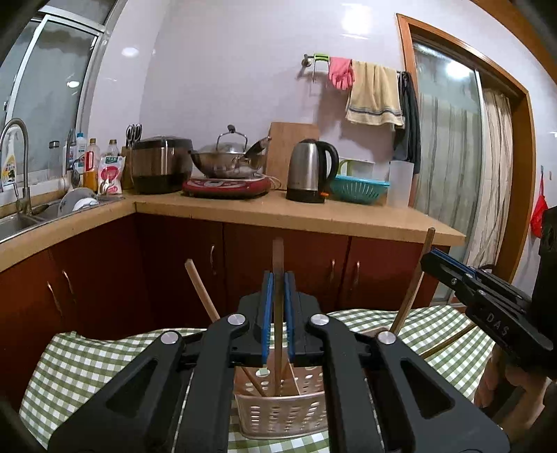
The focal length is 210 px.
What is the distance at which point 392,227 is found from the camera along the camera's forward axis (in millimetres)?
537

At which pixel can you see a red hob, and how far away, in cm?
(226, 186), 71.2 cm

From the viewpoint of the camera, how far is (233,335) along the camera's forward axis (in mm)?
71

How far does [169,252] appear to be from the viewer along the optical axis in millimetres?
675

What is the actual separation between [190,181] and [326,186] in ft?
1.650

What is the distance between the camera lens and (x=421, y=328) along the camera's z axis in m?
0.386

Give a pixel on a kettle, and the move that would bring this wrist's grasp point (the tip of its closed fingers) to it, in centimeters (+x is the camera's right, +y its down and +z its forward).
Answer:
(312, 171), offset (11.9, -22.8, 61.8)

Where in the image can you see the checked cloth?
(87, 359)

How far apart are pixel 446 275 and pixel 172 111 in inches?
57.91

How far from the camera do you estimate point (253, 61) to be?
96.6cm

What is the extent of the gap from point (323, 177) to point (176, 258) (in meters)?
0.590

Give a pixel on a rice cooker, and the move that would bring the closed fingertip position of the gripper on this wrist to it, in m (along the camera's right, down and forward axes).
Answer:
(160, 164), offset (-0.474, -0.278, 0.612)

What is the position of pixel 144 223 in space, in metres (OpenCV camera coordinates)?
(-0.483, -0.006, 0.661)

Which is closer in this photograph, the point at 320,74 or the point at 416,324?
the point at 416,324

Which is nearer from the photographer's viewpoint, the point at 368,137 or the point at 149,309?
the point at 149,309

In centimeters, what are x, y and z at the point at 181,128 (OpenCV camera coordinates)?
(-59.4, -58.6, 111.8)

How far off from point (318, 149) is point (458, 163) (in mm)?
1296

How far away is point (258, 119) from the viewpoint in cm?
105.8

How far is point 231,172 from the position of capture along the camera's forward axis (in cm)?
77.6

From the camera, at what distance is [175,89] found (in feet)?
3.470

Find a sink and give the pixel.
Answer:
(21, 216)

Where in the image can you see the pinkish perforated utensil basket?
(282, 411)
